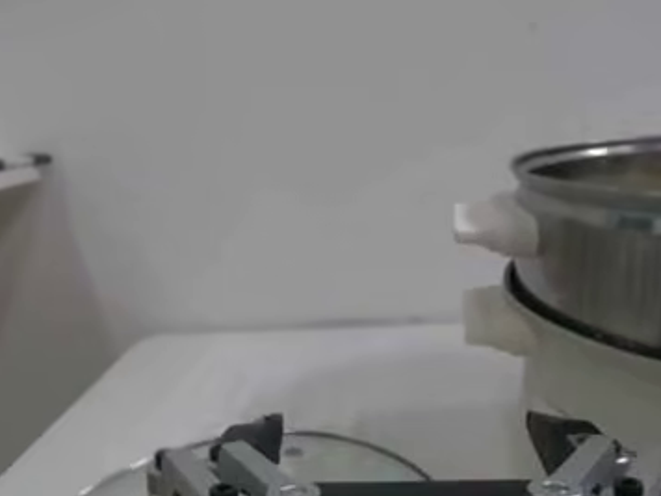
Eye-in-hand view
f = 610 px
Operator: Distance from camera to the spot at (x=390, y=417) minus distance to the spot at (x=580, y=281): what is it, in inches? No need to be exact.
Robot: 9 inches
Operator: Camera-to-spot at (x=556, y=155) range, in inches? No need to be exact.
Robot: 17 inches
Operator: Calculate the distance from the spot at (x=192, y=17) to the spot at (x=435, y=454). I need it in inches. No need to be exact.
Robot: 20 inches
